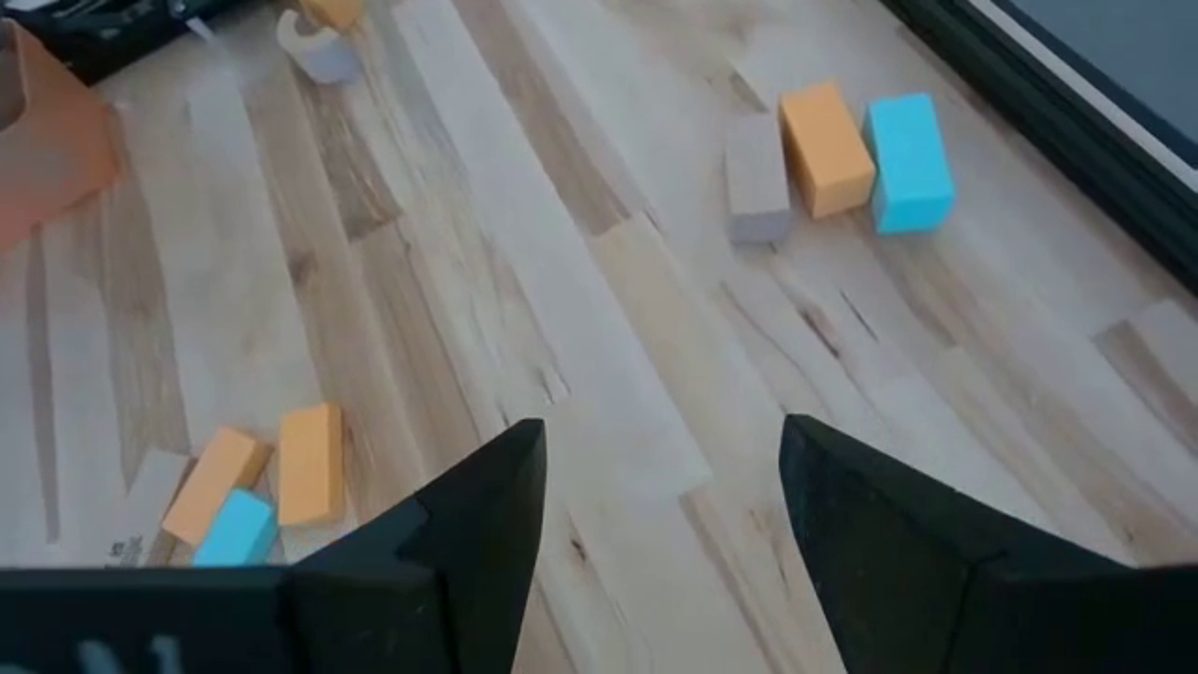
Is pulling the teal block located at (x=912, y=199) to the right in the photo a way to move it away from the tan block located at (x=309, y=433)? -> yes
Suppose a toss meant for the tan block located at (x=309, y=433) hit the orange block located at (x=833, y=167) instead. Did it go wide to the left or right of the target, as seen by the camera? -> right
